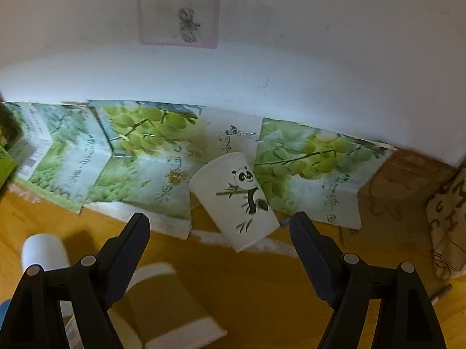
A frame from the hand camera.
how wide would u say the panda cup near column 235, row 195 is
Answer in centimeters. 5.6 centimeters
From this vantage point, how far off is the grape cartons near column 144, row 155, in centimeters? 29.6 centimeters
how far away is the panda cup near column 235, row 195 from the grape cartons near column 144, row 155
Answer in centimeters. 16.1 centimeters
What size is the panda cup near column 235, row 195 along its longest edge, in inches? 3.5 inches
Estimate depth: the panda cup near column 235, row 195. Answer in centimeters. 19.7 centimeters
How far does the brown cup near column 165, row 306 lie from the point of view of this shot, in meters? 0.134 meters
